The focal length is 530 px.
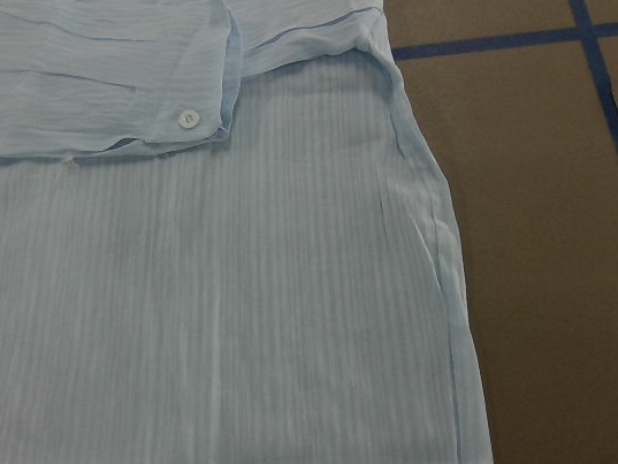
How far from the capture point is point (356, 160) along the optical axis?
0.31 meters

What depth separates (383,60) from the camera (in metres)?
0.32

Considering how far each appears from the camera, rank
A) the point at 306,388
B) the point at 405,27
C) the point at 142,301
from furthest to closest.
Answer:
the point at 405,27, the point at 142,301, the point at 306,388

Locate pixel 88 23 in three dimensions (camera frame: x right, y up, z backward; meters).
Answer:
(-0.153, 0.144, -0.361)

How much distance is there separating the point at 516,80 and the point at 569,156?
0.06 m

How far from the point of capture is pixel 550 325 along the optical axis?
0.27 m

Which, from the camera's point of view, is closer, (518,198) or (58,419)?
(58,419)

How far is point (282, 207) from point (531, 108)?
0.519 feet

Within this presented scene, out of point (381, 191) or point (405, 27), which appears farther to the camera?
point (405, 27)

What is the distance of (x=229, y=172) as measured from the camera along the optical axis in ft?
1.03

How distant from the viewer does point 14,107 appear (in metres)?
0.34

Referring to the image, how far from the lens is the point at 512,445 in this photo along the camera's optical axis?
255 mm

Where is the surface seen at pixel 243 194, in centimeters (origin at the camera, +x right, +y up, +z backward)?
(-3.8, 2.2, -30.9)

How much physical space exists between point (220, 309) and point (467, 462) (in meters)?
0.14

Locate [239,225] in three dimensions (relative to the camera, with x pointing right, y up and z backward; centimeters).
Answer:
(-3.9, 0.4, -30.3)

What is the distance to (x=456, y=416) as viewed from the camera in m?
0.26

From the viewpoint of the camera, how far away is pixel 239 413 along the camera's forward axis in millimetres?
269

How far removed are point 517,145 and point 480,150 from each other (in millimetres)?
21

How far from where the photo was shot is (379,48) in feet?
1.05

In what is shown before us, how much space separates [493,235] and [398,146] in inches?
2.83

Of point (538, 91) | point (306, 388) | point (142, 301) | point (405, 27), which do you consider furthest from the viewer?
point (405, 27)

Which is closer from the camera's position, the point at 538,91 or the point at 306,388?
the point at 306,388

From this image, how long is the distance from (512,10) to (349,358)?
24.3cm
